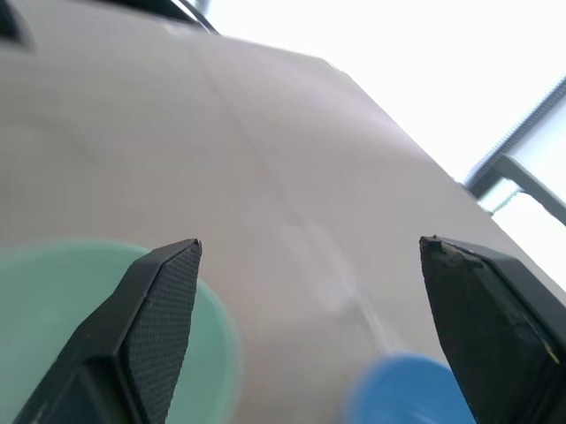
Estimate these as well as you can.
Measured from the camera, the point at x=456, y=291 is 8.1 cm away.
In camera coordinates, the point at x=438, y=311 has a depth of 9.1 cm.
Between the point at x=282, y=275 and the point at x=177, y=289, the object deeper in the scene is the point at x=282, y=275.
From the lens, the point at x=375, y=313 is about 31.8 cm away.
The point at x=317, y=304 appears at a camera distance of 30.0 cm.
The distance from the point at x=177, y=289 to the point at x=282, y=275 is 22.7 cm.
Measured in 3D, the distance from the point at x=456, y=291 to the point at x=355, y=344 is 22.6 cm.
